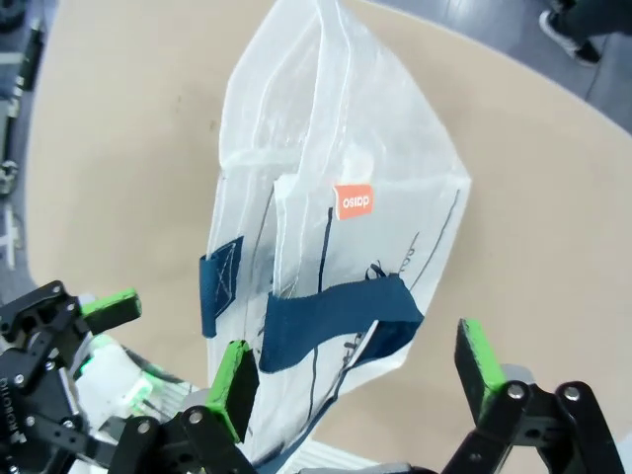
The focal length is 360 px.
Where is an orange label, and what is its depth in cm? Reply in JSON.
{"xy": [354, 197], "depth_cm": 18.5}
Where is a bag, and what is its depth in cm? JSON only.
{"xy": [303, 271], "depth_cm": 15.9}
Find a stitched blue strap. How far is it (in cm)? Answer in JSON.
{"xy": [220, 269], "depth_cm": 15.4}
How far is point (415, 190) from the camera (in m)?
0.258
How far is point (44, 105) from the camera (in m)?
0.434
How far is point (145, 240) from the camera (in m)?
0.467
